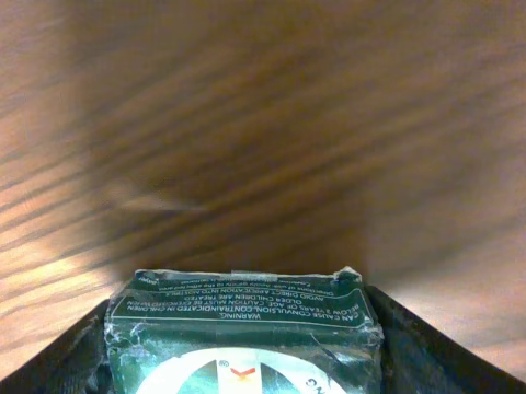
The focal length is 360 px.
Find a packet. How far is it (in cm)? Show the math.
Pixel: (242, 333)
Opposite edges: (105, 334), (381, 329)
Size in the image = √((381 - 105)² + (334 - 329)²) = 276 px
Actual size ≈ 5.9 cm
Distance = focal length · actual size / size in the image = 360 · 5.9 / 276 = 7.7 cm
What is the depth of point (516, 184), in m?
0.083
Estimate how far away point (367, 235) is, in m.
0.091
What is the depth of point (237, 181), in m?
0.089
